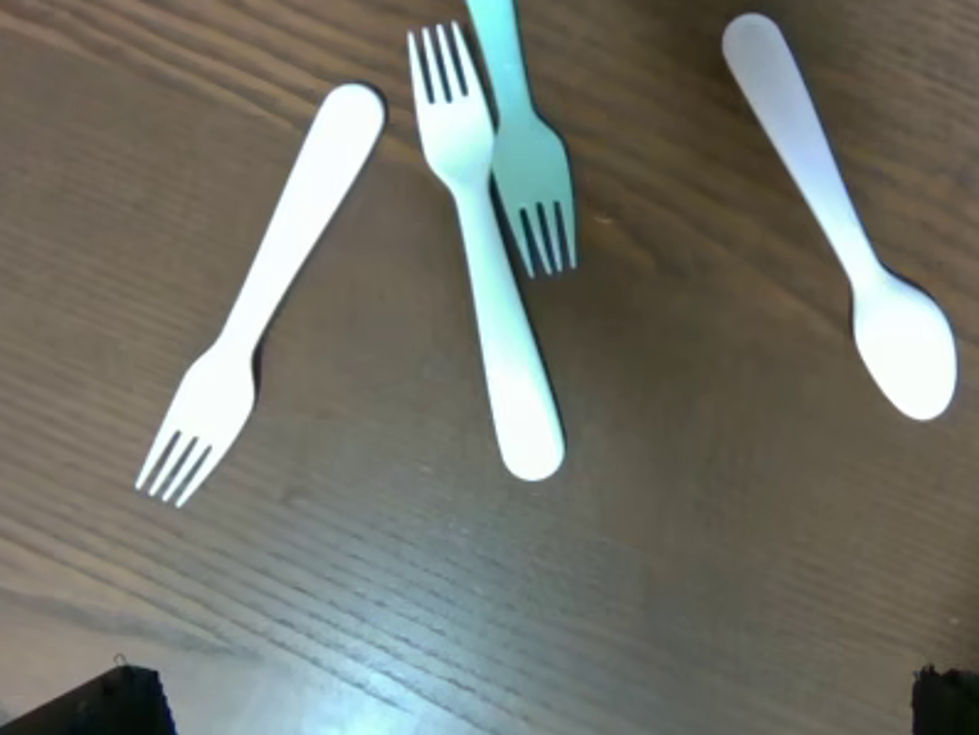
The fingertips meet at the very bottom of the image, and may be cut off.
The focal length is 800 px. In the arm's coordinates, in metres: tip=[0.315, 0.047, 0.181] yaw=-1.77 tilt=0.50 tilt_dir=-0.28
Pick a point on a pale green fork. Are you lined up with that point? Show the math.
Pale green fork: pixel (526, 134)
Going straight down, the gripper lands at: (508, 545)
Error right in the picture ≈ 0.004 m
Error up in the picture ≈ 0.145 m
Picture right, in the arm's axes = (cos(yaw), sin(yaw)) = (cos(-1.77), sin(-1.77)) = (-0.198, -0.980)
Picture up, in the arm's axes = (-sin(yaw), cos(yaw)) = (0.980, -0.198)
Move = error right × picture right + error up × picture up = 0.004 × (-0.198, -0.980) + 0.145 × (0.980, -0.198) = (0.141, -0.033) m
Target = tip + move = (0.315, 0.047) + (0.141, -0.033) = (0.456, 0.014) m
Length of the move = √(0.141² + (-0.033)²) = 0.145 m
Lined up (within 0.02 m)? 0.145 ≥ 0.02, so no
